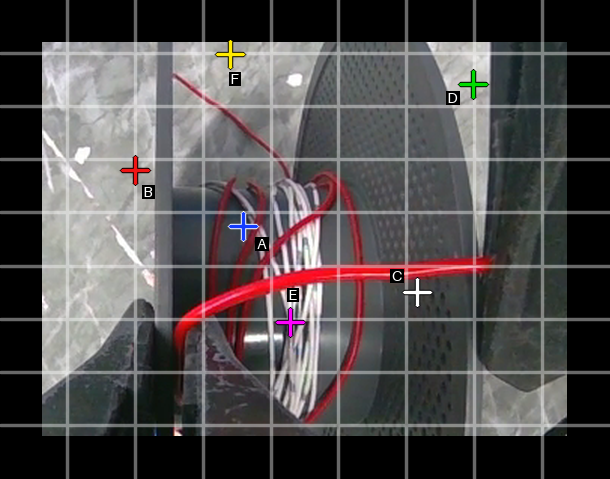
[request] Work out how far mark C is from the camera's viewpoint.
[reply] ~16.2 cm
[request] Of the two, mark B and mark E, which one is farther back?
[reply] mark B
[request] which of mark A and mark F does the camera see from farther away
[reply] mark F
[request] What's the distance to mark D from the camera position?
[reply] ~35.0 cm
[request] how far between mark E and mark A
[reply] ~3.2 cm
